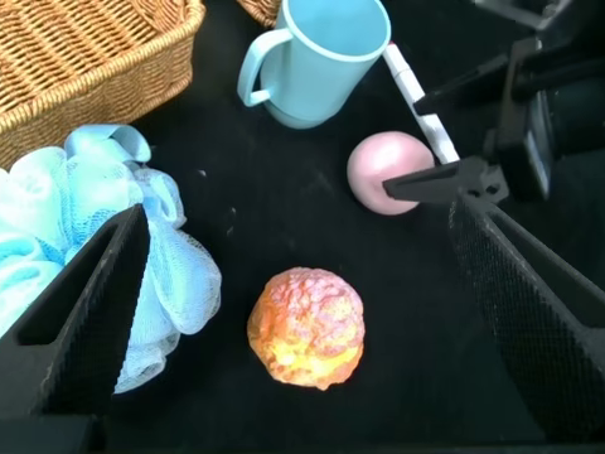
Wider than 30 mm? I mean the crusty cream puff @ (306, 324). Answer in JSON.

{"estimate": true}

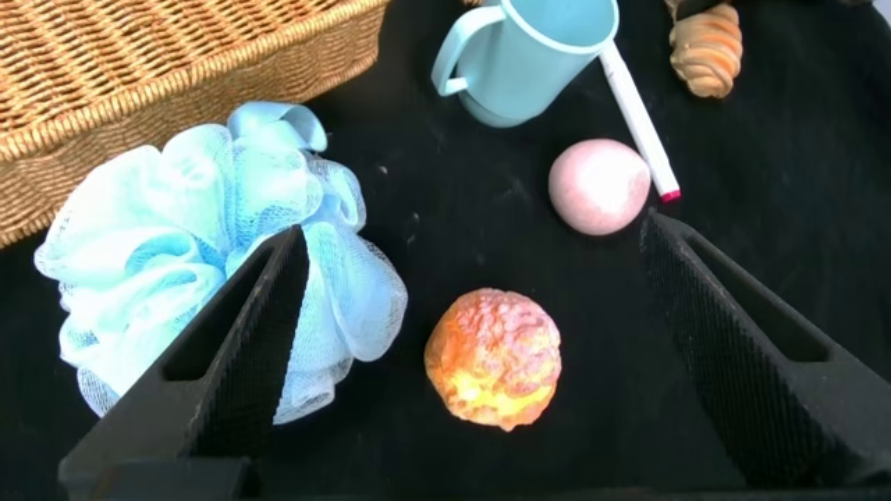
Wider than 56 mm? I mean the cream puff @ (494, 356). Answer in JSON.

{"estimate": true}

